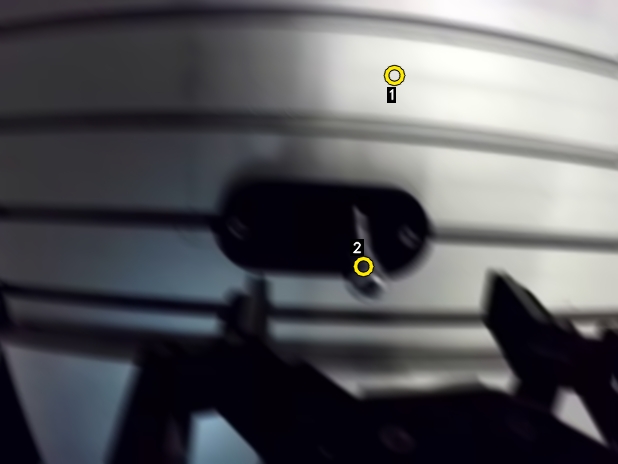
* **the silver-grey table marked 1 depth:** 207 millimeters
